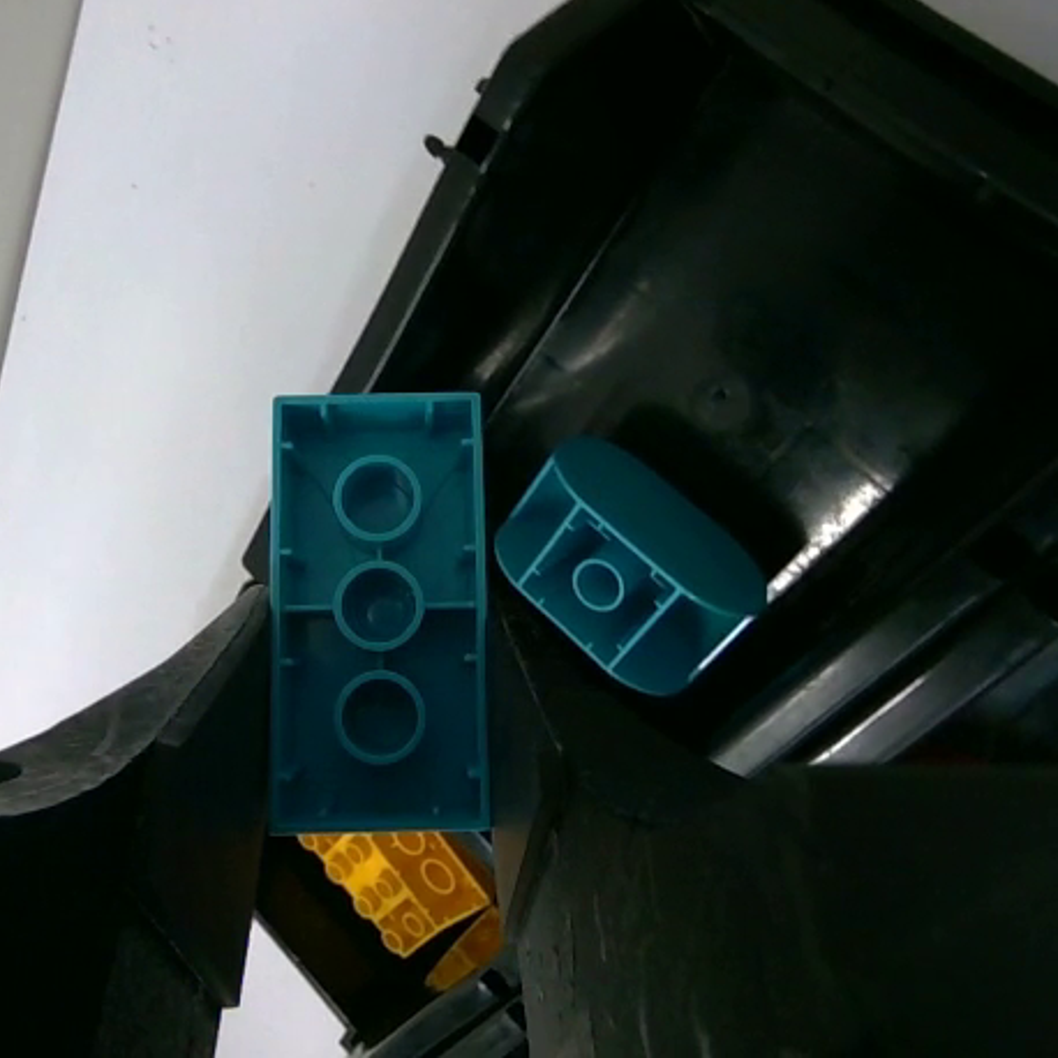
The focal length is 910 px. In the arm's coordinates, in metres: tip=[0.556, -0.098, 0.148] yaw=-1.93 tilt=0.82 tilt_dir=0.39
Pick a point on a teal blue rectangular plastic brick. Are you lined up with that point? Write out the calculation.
Teal blue rectangular plastic brick: pixel (380, 474)
Spot straight below the gripper: (614, 489)
Error right in the image ≈ 0.004 m
Error up in the image ≈ 0.025 m
Image right, in the arm's axes = (cos(yaw), sin(yaw)) = (cos(-1.93), sin(-1.93)) = (-0.352, -0.936)
Image up, in the arm's axes = (-sin(yaw), cos(yaw)) = (0.936, -0.352)
Move = error right × image right + error up × image up = 0.004 × (-0.352, -0.936) + 0.025 × (0.936, -0.352) = (0.022, -0.013) m
Goal = tip + move = (0.556, -0.098) + (0.022, -0.013) = (0.578, -0.111) m
Length of the move = √(0.022² + (-0.013)²) = 0.026 m
Lined up (within 0.02 m)? 0.026 ≥ 0.02, so no
